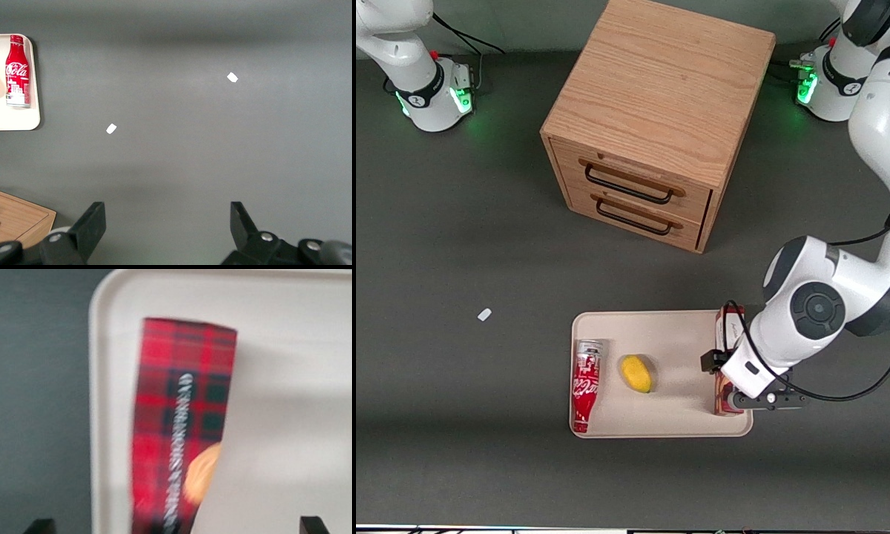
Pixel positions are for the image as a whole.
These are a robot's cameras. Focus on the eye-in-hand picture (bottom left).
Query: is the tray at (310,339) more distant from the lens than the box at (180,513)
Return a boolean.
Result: true
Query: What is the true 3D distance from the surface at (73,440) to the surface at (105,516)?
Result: 55 mm
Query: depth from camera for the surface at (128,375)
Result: 273 mm
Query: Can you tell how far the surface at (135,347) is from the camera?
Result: 272 mm
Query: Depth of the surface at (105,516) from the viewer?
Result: 283 mm
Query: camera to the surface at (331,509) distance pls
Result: 292 mm
